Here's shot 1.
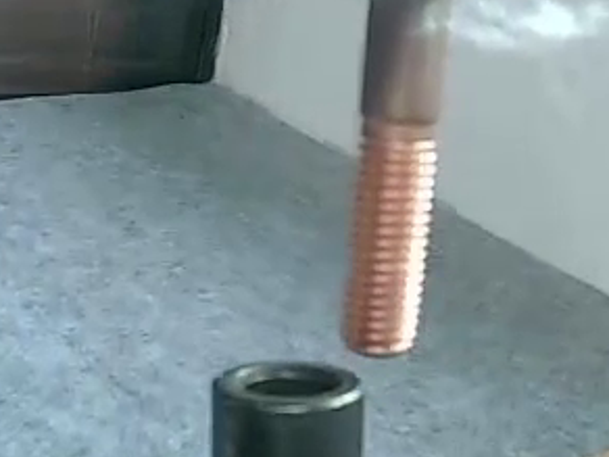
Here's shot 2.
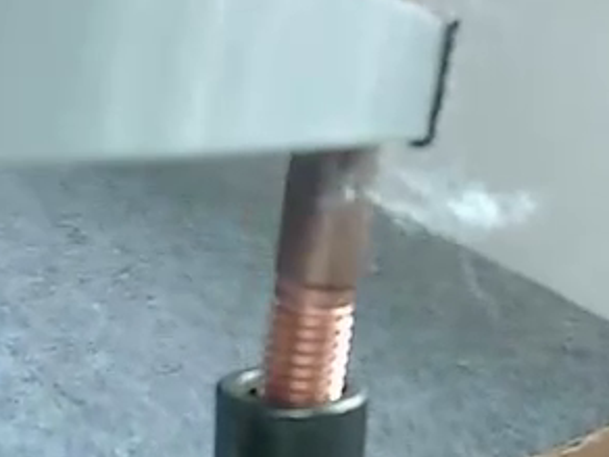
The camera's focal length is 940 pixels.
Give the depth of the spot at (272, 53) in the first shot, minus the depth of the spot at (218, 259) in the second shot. 22.9 cm
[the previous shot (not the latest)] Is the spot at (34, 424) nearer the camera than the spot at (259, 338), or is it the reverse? The spot at (34, 424)
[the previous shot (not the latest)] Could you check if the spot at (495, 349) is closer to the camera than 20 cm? No
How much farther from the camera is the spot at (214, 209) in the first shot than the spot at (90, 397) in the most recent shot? 18.7 cm
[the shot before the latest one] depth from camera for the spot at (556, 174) Approximately 56.2 cm
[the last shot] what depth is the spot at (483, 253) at Approximately 58.8 cm
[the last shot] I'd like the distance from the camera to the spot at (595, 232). Approximately 52.7 cm
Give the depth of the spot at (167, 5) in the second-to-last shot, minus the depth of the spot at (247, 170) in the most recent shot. 10.3 cm
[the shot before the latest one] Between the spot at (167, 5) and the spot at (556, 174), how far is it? Approximately 35.8 cm
